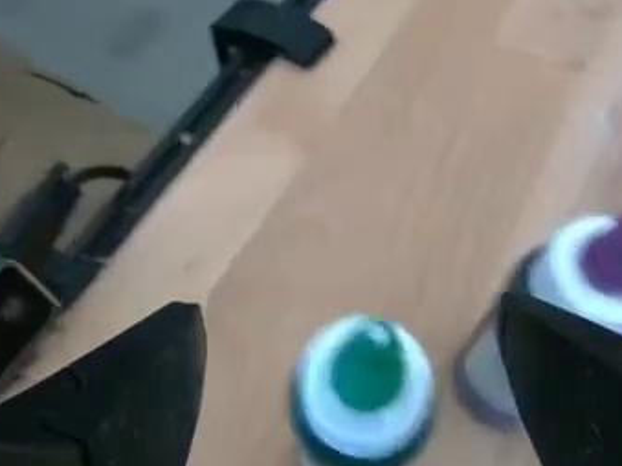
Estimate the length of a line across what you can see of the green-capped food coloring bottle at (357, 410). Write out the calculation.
Physical span ≈ 3.0 cm
Endpoints: (290, 410), (433, 410)
Span in pixels = 433 − 290 = 143 px
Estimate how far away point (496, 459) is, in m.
0.196
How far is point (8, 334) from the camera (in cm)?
20.1
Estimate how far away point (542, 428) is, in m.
0.092
